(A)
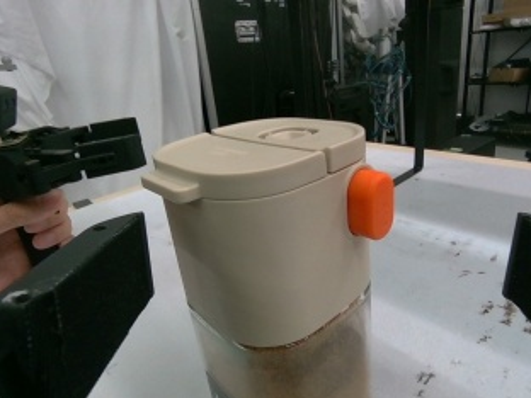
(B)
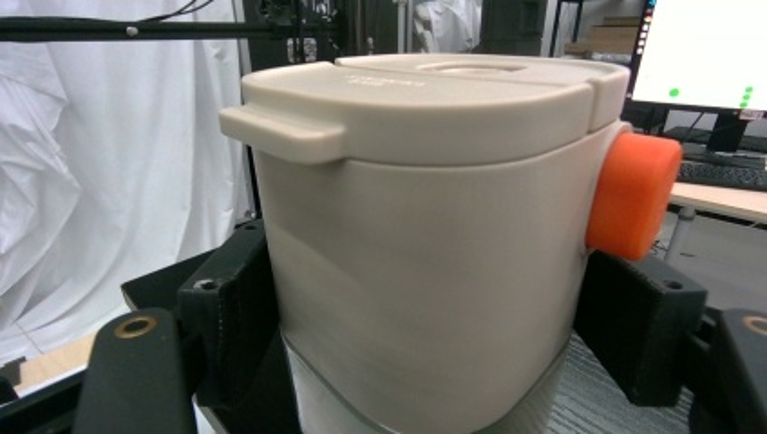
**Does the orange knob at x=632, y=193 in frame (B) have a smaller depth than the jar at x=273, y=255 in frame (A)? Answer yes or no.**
yes

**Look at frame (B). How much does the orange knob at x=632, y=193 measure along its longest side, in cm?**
2.0 cm

